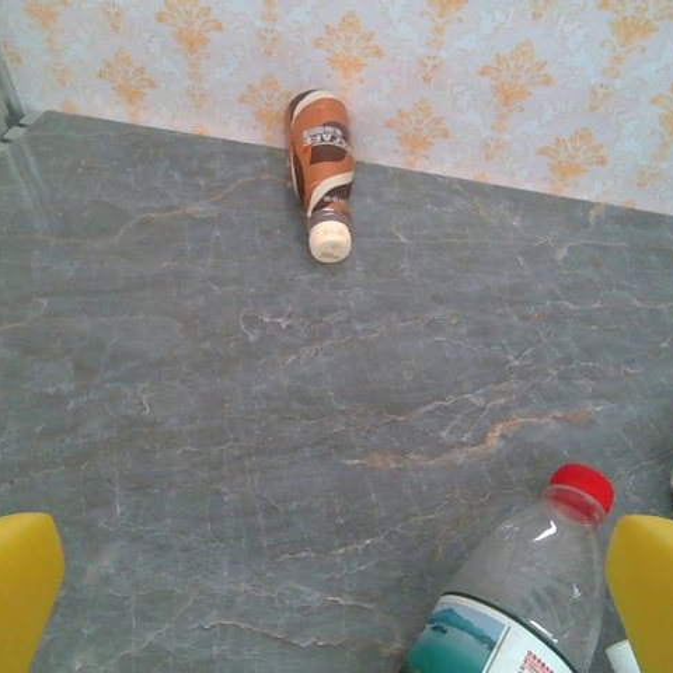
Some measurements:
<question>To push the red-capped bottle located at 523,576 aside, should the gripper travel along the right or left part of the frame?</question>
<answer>right</answer>
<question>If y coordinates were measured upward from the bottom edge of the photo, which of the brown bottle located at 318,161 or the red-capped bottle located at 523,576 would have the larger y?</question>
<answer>the brown bottle</answer>
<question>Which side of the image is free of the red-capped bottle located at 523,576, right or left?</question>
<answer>left</answer>
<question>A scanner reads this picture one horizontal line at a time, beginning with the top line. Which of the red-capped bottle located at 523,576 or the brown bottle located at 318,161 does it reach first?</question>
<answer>the brown bottle</answer>
